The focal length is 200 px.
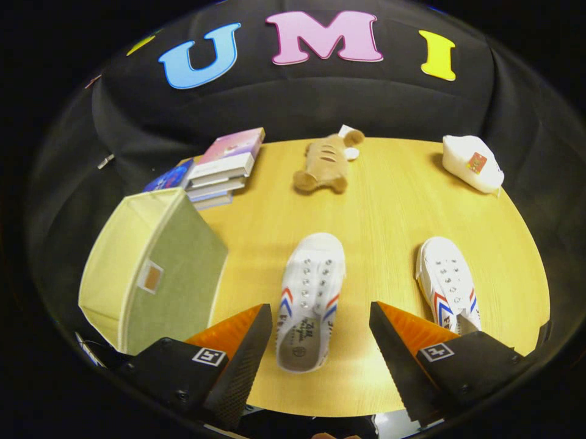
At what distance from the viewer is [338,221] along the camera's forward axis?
0.372m

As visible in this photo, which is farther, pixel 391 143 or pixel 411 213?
pixel 391 143

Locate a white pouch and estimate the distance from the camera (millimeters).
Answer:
[472, 163], 300 millimeters

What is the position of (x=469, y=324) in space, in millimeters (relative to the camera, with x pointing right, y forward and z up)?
(199, 130, -141)

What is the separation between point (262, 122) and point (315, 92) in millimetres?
230

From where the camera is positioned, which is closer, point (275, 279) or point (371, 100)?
point (275, 279)

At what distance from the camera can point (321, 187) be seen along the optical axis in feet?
1.486

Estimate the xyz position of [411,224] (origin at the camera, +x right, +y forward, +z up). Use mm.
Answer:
(221, 329, -8)

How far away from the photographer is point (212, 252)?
1.051ft

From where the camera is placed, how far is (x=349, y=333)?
223mm

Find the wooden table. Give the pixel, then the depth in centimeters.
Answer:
(389, 207), 36.9 centimeters

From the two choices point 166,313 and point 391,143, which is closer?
point 166,313

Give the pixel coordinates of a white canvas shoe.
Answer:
(309, 299)

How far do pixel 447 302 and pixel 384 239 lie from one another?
171mm

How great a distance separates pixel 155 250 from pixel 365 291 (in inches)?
11.56

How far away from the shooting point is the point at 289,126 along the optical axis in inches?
26.00

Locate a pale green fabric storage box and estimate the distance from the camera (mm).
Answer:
(154, 268), 195 mm

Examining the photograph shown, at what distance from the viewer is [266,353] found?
22.3cm

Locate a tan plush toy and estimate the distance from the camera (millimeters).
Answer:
(325, 164), 415 millimeters

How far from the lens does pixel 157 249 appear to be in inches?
8.02

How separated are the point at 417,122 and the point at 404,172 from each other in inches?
13.93

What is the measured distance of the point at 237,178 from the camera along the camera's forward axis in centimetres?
44.0
